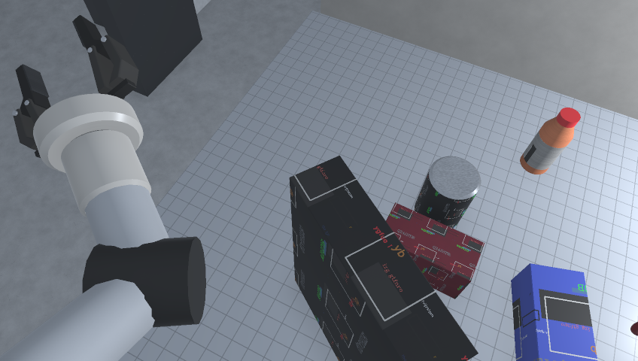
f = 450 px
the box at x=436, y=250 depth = 609mm
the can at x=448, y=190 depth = 620mm
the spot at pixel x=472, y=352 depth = 341mm
